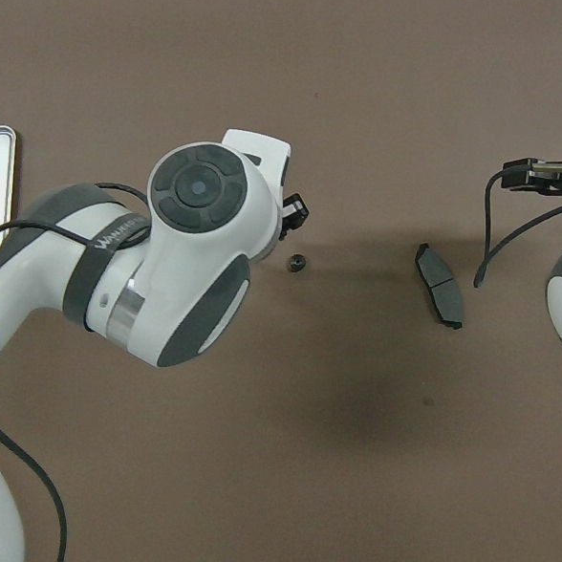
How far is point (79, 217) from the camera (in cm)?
50.7
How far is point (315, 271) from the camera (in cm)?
86.9
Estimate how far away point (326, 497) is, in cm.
83.0
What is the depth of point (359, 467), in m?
0.840
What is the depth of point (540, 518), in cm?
83.1
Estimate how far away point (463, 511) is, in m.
0.833
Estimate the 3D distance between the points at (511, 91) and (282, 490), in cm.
61.2
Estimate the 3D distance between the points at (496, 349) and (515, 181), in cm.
27.9
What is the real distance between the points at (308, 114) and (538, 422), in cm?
50.9
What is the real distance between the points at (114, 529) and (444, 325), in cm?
49.3
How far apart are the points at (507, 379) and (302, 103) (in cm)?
45.8
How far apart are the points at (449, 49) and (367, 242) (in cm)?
29.7
